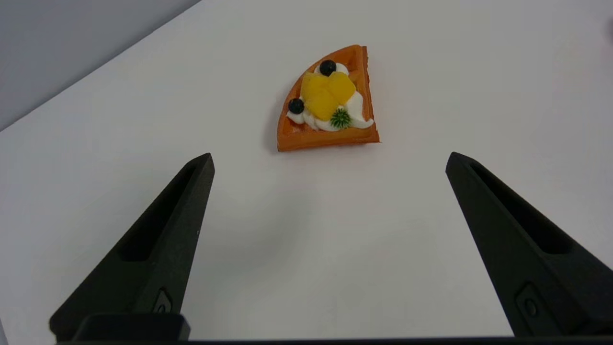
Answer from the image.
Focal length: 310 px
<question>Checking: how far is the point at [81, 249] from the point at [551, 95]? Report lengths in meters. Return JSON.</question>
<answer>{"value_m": 0.45}</answer>
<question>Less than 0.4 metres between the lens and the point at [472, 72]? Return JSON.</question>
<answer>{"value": true}</answer>
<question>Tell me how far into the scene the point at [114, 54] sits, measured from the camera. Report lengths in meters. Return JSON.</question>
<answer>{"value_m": 0.33}</answer>
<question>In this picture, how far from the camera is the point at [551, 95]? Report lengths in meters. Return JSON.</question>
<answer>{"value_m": 0.26}</answer>
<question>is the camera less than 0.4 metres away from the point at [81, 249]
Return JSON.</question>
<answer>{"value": true}</answer>
